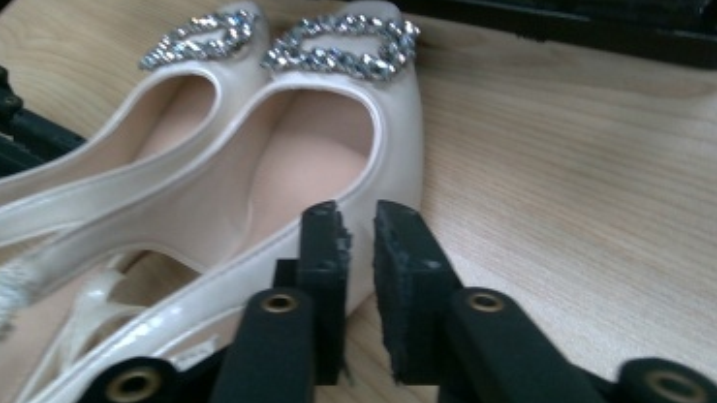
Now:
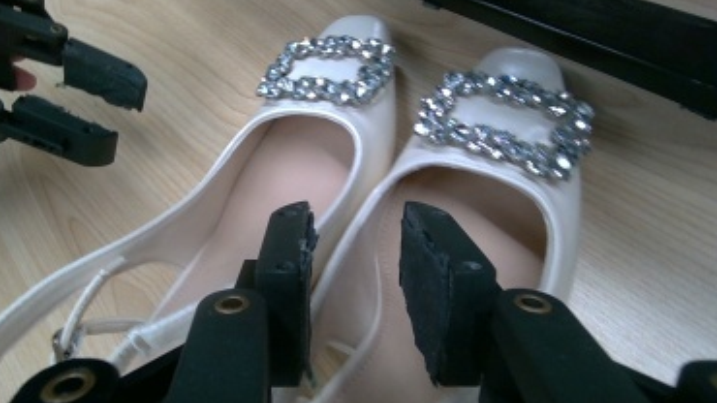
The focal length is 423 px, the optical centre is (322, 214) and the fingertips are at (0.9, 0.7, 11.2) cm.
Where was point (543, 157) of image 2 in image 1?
[366, 63]
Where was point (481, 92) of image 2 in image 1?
[325, 31]
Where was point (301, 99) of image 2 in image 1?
[173, 63]
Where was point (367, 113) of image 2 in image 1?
[229, 66]
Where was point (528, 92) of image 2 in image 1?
[362, 23]
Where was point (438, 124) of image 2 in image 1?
[281, 55]
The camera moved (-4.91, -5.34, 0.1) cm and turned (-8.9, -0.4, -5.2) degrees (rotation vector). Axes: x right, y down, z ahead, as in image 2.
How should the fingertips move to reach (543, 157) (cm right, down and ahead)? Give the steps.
Same point in image 1: (366, 63)
Lens distortion: small
Corrected for the turn = (366, 63) rotated by (8.9, 0.4, 5.2) degrees = (390, -11)
Disparity in y = -11 - 157 = -168 px
Pixels from centre = -11 - 214 = -225 px
Depth = (focal length * move down - pixels from centre * move ahead) / disparity = (423 * (-5.34) - (-225) * 0.1) / (-168) = (-2258.82 - (-22.5)) / (-168) = -2236.32 / (-168) = 13.3 cm
Right of the camera = (x - centre x) * depth / focal length = (543 - 322) * 13.3 / 423 = 6.9 cm
Down from the camera = (y - centre y) * depth / focal length = (157 - 214) * 13.3 / 423 = -1.8 cm
Offset = (right, down, depth) - fingertips = (6.9, -1.8, 13.3) - (0.9, 0.7, 11.2) = (6.0, -2.5, 2.1) cm
Would the fingertips close on that exact spot? no
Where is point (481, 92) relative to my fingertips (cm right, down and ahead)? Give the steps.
Same point in image 1: (325, 31)
Lens distortion: small
Corrected for the turn = (325, 31) rotated by (8.9, 0.4, 5.2) degrees = (349, -52)
Disparity in y = -52 - 92 = -144 px
Pixels from centre = -52 - 214 = -266 px
Depth = (focal length * move down - pixels from centre * move ahead) / disparity = (423 * (-5.34) - (-266) * 0.1) / (-144) = (-2258.82 - (-26.6)) / (-144) = -2232.22 / (-144) = 15.5 cm
Right of the camera = (x - centre x) * depth / focal length = (481 - 322) * 15.5 / 423 = 5.8 cm
Down from the camera = (y - centre y) * depth / focal length = (92 - 214) * 15.5 / 423 = -4.5 cm
Offset = (right, down, depth) - fingertips = (5.8, -4.5, 15.5) - (0.9, 0.7, 11.2) = (4.9, -5.2, 4.3) cm
Would the fingertips close on that exact spot? no
